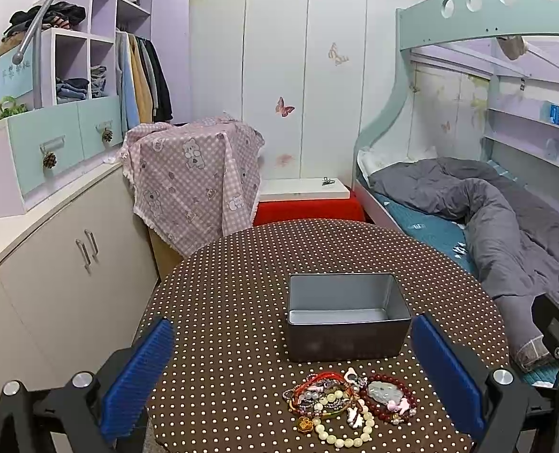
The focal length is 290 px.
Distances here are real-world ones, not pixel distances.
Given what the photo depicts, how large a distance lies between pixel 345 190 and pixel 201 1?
60.64 inches

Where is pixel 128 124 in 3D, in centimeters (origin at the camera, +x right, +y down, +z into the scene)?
(-72.1, -48.8, 120.6)

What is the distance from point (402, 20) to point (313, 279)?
1.914 metres

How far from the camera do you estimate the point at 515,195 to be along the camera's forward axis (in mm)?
1164

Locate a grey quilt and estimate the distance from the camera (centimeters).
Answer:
(505, 226), 84.8 centimeters

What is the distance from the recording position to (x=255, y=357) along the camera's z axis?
331 mm

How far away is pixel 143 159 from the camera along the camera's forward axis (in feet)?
3.789

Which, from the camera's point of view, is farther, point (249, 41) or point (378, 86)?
point (378, 86)

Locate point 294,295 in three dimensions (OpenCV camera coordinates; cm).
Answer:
(2.0, 9.2, 38.9)

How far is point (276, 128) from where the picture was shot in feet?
6.003

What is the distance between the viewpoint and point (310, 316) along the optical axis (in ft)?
1.282

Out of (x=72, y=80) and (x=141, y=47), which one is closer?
(x=72, y=80)

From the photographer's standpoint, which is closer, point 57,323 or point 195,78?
point 57,323

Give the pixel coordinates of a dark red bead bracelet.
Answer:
(388, 399)

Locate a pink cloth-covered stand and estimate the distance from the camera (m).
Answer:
(191, 179), 1.201 m

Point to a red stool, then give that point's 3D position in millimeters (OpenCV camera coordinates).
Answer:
(306, 209), at (157, -99, 1704)

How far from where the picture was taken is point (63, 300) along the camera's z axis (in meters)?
0.663

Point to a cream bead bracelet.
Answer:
[346,436]

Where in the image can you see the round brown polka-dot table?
(244, 274)

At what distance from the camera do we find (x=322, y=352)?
1.030 ft

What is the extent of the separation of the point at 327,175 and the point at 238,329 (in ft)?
5.666

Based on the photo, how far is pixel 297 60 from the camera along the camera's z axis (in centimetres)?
163.4

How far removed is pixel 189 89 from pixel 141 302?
123.6 cm
